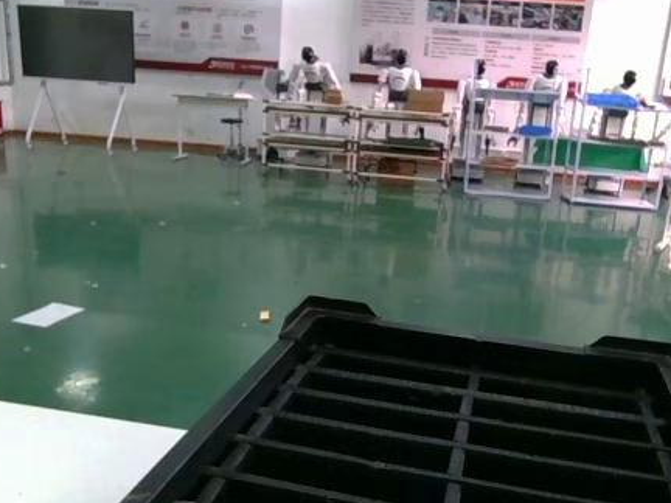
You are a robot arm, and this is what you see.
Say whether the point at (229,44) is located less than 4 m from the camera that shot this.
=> Nope
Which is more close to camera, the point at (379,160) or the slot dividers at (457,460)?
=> slot dividers at (457,460)
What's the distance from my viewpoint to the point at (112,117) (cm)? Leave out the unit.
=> 654.1
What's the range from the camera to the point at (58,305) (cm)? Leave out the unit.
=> 278.4
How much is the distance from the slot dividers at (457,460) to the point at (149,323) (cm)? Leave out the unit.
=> 241.4
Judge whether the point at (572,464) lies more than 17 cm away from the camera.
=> Yep
